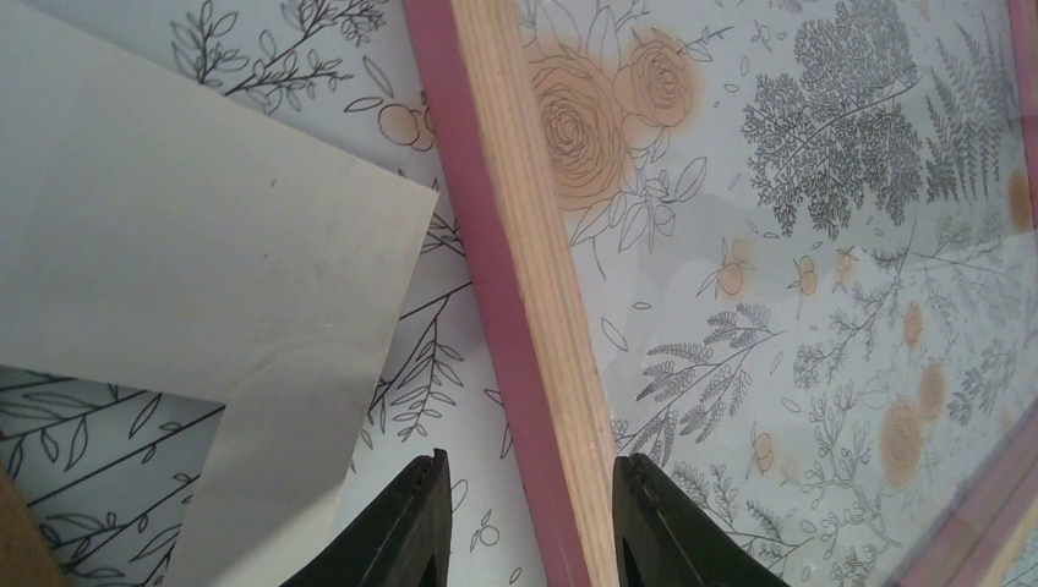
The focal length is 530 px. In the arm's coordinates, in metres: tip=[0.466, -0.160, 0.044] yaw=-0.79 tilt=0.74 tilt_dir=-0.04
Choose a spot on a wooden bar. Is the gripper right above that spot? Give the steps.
Wooden bar: at (466, 42)
Where the gripper would land: (454, 448)
Offset right in the picture: about -0.006 m, after correcting for the viewing angle (in raw pixels, the point is right of the landing spot)
Offset up in the picture: about 0.085 m
Picture right, in the arm's axes = (cos(yaw), sin(yaw)) = (cos(-0.79), sin(-0.79)) = (0.704, -0.710)
Picture up, in the arm's axes = (-sin(yaw), cos(yaw)) = (0.710, 0.704)
Move = offset right * picture right + offset up * picture up = -0.006 * (0.704, -0.710) + 0.085 * (0.710, 0.704) = (0.056, 0.064) m
Target = tip + move = (0.466, -0.160) + (0.056, 0.064) = (0.522, -0.096) m
Distance to move = sqrt(0.056^2 + 0.064^2) = 0.085 m
Lined up (within 0.02 m)? 0.085 >= 0.02, so no
